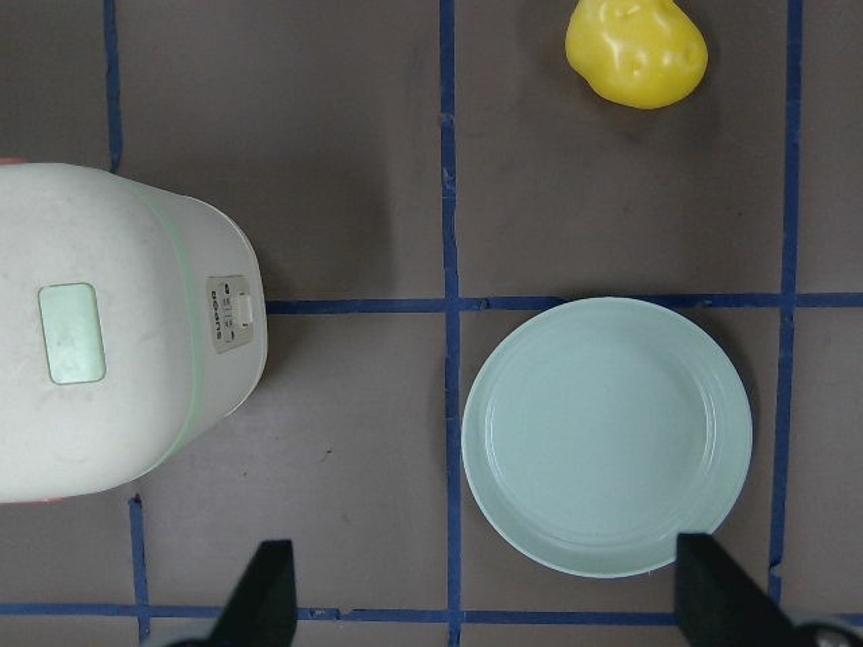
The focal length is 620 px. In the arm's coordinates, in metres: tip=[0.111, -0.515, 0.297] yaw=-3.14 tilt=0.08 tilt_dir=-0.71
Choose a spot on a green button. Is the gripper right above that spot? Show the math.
Green button: pixel (70, 313)
Spot straight below the gripper: (478, 390)
Offset right in the picture ≈ -0.184 m
Offset up in the picture ≈ 0.060 m
Picture right, in the arm's axes = (cos(yaw), sin(yaw)) = (cos(-3.14), sin(-3.14)) = (-1.000, -0.002)
Picture up, in the arm's axes = (-sin(yaw), cos(yaw)) = (0.002, -1.000)
Move = offset right × picture right + offset up × picture up = -0.184 × (-1.000, -0.002) + 0.060 × (0.002, -1.000) = (0.184, -0.060) m
New position = tip + move = (0.111, -0.515) + (0.184, -0.060) = (0.295, -0.575) m
Length of the move = √(0.184² + (-0.060)²) = 0.194 m
Lined up (within 0.02 m)? 0.194 ≥ 0.02, so no
